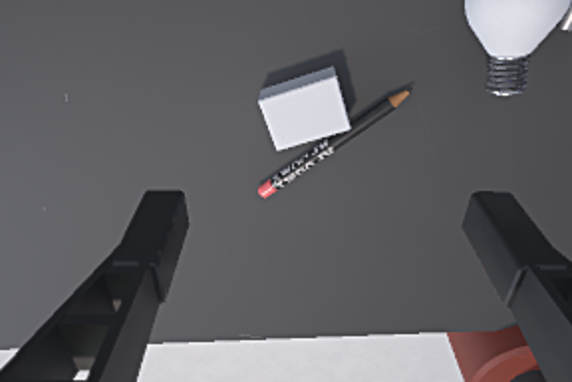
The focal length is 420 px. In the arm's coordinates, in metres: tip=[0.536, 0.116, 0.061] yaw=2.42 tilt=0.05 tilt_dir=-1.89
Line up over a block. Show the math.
Block: at (304, 108)
Spot straight below the gripper: (313, 84)
Offset right in the image ≈ -0.004 m
Offset up in the image ≈ -0.012 m
Image right, in the arm's axes = (cos(yaw), sin(yaw)) = (cos(2.42), sin(2.42)) = (-0.751, 0.661)
Image up, in the arm's axes = (-sin(yaw), cos(yaw)) = (-0.661, -0.751)
Move = offset right * image right + offset up * image up = -0.004 * (-0.751, 0.661) + (-0.012) * (-0.661, -0.751) = (0.011, 0.006) m
Goal = tip + move = (0.536, 0.116) + (0.011, 0.006) = (0.547, 0.122) m
Distance to move = sqrt(0.011^2 + 0.006^2) = 0.013 m
Lined up before moving (within 0.02 m)? 0.013 < 0.02, so yes
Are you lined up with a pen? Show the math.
Pen: at (332, 144)
Spot straight below the gripper: (313, 84)
Offset right in the image ≈ 0.011 m
Offset up in the image ≈ -0.035 m
Image right, in the arm's axes = (cos(yaw), sin(yaw)) = (cos(2.42), sin(2.42)) = (-0.751, 0.661)
Image up, in the arm's axes = (-sin(yaw), cos(yaw)) = (-0.661, -0.751)
Move = offset right * image right + offset up * image up = 0.011 * (-0.751, 0.661) + (-0.035) * (-0.661, -0.751) = (0.015, 0.034) m
Goal = tip + move = (0.536, 0.116) + (0.015, 0.034) = (0.551, 0.150) m
Distance to move = sqrt(0.015^2 + 0.034^2) = 0.037 m
Lined up (within 0.02 m)? 0.037 >= 0.02, so no
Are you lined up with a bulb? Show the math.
Bulb: at (517, 8)
Spot straight below the gripper: (313, 84)
Offset right in the image ≈ 0.075 m
Offset up in the image ≈ 0.036 m
Image right, in the arm's axes = (cos(yaw), sin(yaw)) = (cos(2.42), sin(2.42)) = (-0.751, 0.661)
Image up, in the arm's axes = (-sin(yaw), cos(yaw)) = (-0.661, -0.751)
Move = offset right * image right + offset up * image up = 0.075 * (-0.751, 0.661) + 0.036 * (-0.661, -0.751) = (-0.080, 0.023) m
Goal = tip + move = (0.536, 0.116) + (-0.080, 0.023) = (0.456, 0.139) m
Distance to move = sqrt((-0.080)^2 + 0.023^2) = 0.083 m
Lined up (within 0.02 m)? 0.083 >= 0.02, so no
